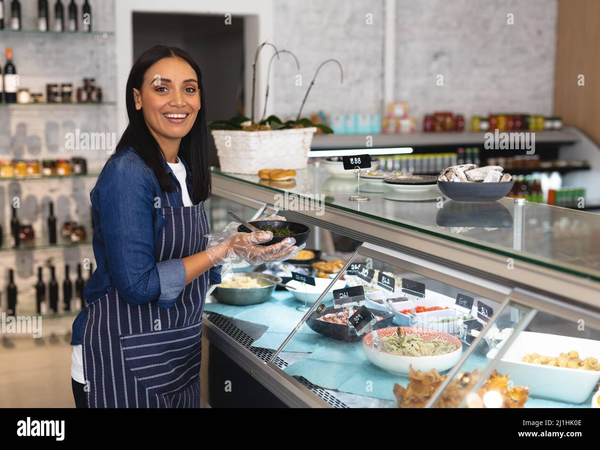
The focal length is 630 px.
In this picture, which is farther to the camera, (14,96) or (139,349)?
(14,96)

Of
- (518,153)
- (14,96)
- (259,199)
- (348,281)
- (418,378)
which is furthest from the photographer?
(518,153)

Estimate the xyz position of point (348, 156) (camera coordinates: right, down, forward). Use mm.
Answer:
(180, -255, 2354)

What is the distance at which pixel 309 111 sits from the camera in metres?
6.18

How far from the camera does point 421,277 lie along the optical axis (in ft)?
6.76

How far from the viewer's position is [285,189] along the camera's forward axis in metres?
2.52

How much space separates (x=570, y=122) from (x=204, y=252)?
20.6 ft

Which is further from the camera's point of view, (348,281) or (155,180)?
(348,281)

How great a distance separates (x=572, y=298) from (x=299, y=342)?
3.75ft

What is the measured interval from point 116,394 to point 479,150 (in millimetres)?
5296

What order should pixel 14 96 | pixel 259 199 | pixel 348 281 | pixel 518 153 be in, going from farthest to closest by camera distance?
pixel 518 153 > pixel 14 96 > pixel 259 199 > pixel 348 281

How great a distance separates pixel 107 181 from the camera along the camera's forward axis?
1.82 m

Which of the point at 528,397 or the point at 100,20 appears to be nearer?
the point at 528,397

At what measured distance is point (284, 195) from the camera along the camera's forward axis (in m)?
2.52

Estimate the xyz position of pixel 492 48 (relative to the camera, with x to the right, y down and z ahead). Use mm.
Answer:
(2128, -1953, 6963)

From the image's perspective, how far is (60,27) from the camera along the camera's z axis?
195 inches

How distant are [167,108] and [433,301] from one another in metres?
1.07

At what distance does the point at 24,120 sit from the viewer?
16.8ft

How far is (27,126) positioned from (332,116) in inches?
107

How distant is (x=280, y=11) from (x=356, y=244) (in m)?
2.42

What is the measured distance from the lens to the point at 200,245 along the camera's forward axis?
6.89ft

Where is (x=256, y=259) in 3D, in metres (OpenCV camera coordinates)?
(-0.14, 0.11, 1.97)

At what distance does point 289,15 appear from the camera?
19.6 feet
